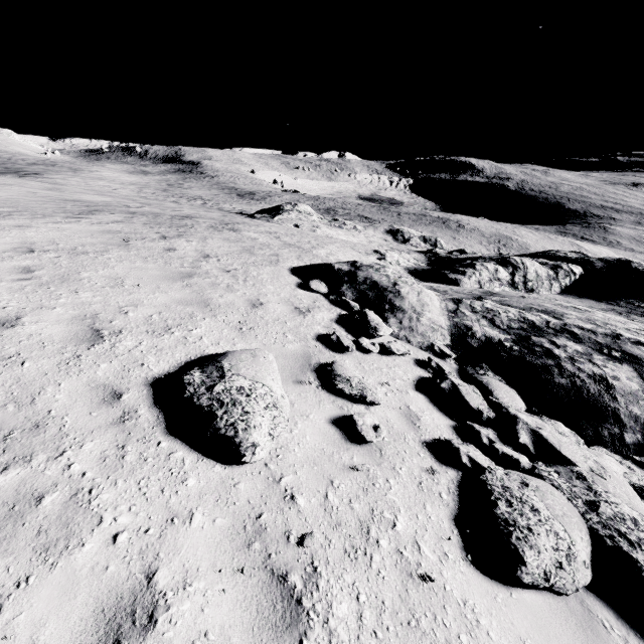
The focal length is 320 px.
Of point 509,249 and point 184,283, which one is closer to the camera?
point 184,283

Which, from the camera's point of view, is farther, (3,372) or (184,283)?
(184,283)

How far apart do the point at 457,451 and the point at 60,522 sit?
449cm

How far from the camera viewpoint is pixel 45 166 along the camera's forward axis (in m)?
71.5

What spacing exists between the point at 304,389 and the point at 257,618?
2881mm

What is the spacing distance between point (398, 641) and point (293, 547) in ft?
3.39

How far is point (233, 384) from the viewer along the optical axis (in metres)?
4.05

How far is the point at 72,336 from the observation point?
447cm

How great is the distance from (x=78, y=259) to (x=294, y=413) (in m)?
6.27

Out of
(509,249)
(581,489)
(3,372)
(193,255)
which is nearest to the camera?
(3,372)

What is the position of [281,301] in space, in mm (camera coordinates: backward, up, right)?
(-7961, 510, -1008)

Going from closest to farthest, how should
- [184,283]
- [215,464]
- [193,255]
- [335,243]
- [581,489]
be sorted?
[215,464] < [581,489] < [184,283] < [193,255] < [335,243]

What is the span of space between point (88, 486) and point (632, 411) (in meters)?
9.60

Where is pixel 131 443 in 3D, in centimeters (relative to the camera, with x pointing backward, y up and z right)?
(-327, -123, -194)

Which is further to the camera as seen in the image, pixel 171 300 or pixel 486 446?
pixel 171 300

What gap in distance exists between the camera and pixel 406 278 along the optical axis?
10.8 metres

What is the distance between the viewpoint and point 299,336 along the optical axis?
6.56m

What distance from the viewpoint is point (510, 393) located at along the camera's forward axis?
698cm

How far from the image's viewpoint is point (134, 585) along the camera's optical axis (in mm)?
2281

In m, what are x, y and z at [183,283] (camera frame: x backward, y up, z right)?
(-7.37, 0.89, -3.17)

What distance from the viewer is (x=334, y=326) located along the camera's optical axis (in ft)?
25.1

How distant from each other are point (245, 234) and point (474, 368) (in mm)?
12167

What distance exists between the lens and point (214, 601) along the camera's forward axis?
233 centimetres
